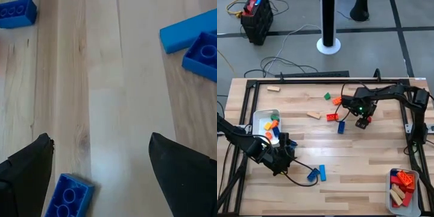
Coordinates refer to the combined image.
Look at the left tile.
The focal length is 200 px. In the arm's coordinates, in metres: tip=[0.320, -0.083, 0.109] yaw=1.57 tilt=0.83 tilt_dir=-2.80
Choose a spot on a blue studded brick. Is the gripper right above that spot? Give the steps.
Blue studded brick: pixel (67, 196)
Spot straight below the gripper: (127, 167)
Error right in the image: about -0.058 m
Error up in the image: about -0.026 m
Image right, in the arm's axes = (cos(yaw), sin(yaw)) = (cos(1.57), sin(1.57)) = (0.001, 1.000)
Image up, in the arm's axes = (-sin(yaw), cos(yaw)) = (-1.000, 0.001)
Move = error right * image right + error up * image up = -0.058 * (0.001, 1.000) + (-0.026) * (-1.000, 0.001) = (0.026, -0.058) m
New position = tip + move = (0.320, -0.083) + (0.026, -0.058) = (0.346, -0.141) m
Length of the move = sqrt(0.026^2 + (-0.058)^2) = 0.064 m
Lined up (within 0.02 m)? 0.064 >= 0.02, so no
